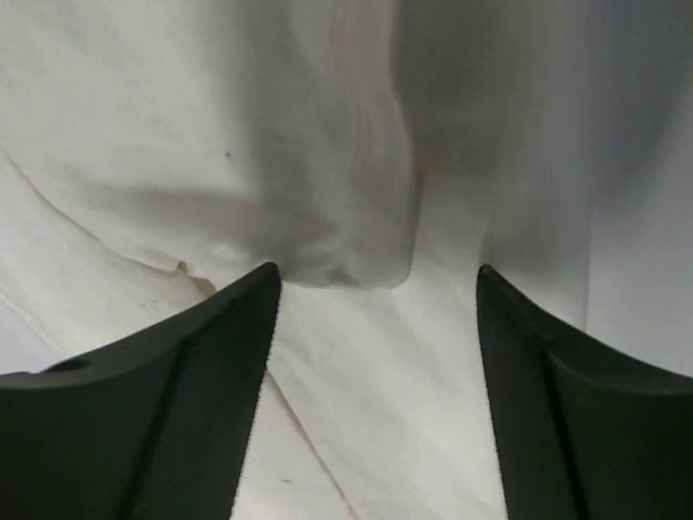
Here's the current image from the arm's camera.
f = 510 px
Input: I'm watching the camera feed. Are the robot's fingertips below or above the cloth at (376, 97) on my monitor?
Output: below
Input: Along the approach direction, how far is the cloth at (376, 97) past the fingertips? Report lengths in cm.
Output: 2.2
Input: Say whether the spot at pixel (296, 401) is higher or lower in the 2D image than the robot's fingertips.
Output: lower
